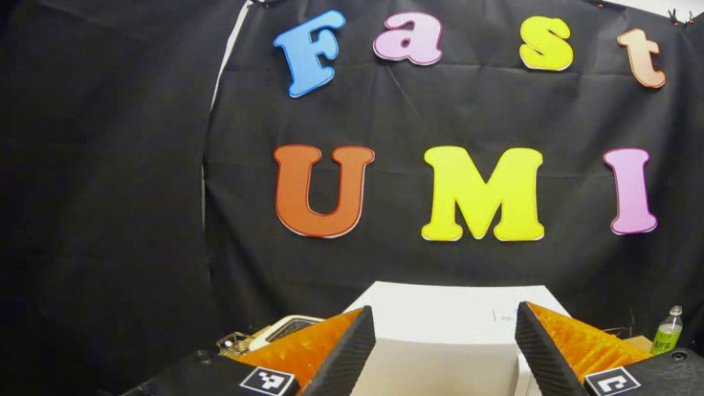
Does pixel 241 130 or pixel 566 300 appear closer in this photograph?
pixel 566 300

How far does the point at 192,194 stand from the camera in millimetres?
889

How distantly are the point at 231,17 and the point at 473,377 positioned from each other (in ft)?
4.40

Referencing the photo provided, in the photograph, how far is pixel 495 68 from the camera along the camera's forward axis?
76.3cm

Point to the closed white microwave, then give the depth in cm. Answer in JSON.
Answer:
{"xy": [440, 363], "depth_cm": 38.2}

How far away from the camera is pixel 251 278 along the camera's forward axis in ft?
3.05

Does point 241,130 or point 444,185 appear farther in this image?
point 241,130

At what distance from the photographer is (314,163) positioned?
88.8cm

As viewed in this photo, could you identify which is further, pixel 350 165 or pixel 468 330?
pixel 350 165

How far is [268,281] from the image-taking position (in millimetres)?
904

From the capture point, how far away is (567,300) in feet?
2.17

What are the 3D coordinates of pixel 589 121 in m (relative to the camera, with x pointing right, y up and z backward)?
(0.675, 0.254, -0.661)

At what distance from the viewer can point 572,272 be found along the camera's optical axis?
65.4cm

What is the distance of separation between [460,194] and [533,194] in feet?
0.67

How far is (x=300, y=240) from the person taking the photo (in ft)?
2.88

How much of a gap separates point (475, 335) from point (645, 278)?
2.264ft

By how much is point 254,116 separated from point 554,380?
1.01 m

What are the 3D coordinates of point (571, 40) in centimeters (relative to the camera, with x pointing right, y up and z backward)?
(68.7, 60.6, -69.1)
